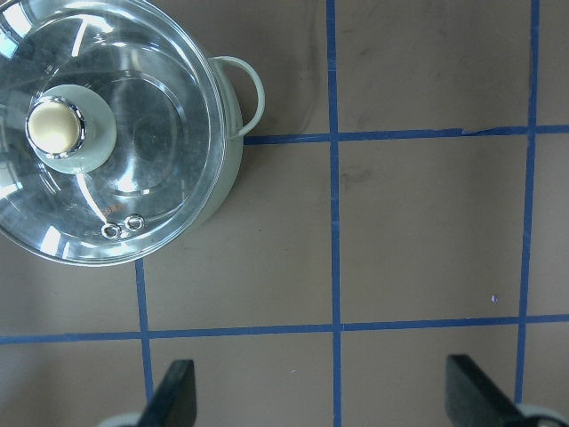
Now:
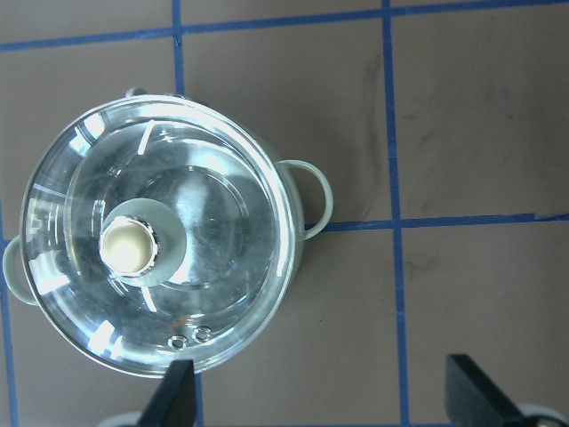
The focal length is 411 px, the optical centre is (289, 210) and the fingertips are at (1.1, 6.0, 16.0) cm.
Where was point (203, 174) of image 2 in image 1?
[140, 79]
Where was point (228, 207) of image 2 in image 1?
[167, 113]
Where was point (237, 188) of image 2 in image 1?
[173, 91]
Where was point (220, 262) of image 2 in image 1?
[160, 169]
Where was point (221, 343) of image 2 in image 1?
[156, 235]
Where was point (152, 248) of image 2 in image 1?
[78, 131]
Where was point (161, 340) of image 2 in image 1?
[94, 228]
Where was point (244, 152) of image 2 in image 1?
[175, 45]
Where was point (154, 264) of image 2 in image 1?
[80, 147]
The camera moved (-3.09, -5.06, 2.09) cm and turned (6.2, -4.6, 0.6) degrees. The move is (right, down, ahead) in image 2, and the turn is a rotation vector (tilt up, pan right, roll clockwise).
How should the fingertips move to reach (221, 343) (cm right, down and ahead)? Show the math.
Same point in image 1: (156, 235)
Lens distortion: small
With the camera's turn undone = (156, 235) rotated by (-6.2, 4.6, -0.6) degrees = (191, 280)
Disparity in y = 280 − 343 = -63 px
Pixels from centre = 280 − 210 = 70 px
Depth = (focal length × move down − pixels from centre × move ahead) ÷ disparity = (411 × (-5.06) − 70 × 2.09) ÷ (-63) = (-2079.66 − 146.3) ÷ (-63) = -2225.96 ÷ (-63) = 35.3 cm
Right of the camera = (x − centre x) × depth ÷ focal length = (221 − 289) × 35.3 ÷ 411 = -5.8 cm
Down from the camera = (y − centre y) × depth ÷ focal length = (343 − 210) × 35.3 ÷ 411 = 11.4 cm
From the fingertips = (right, down, depth) − fingertips = (-5.8, 11.4, 35.3) − (1.1, 6.0, 16.0) = (-6.9, 5.4, 19.3) cm
If I closed now, would that point be between the fingertips? no
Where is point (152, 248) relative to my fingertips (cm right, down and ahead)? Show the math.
Same point in image 1: (78, 131)
Lens distortion: small
With the camera's turn undone = (78, 131) rotated by (-6.2, 4.6, -0.6) degrees = (120, 180)
Disparity in y = 180 − 248 = -68 px
Pixels from centre = 180 − 210 = -30 px
Depth = (focal length × move down − pixels from centre × move ahead) ÷ disparity = (411 × (-5.06) − (-30) × 2.09) ÷ (-68) = (-2079.66 − (-62.7)) ÷ (-68) = -2016.96 ÷ (-68) = 29.7 cm
Right of the camera = (x − centre x) × depth ÷ focal length = (152 − 289) × 29.7 ÷ 411 = -9.9 cm
Down from the camera = (y − centre y) × depth ÷ focal length = (248 − 210) × 29.7 ÷ 411 = 2.7 cm
From the fingertips = (right, down, depth) − fingertips = (-9.9, 2.7, 29.7) − (1.1, 6.0, 16.0) = (-11.0, -3.3, 13.7) cm
If I closed now, would that point be between the fingertips? no
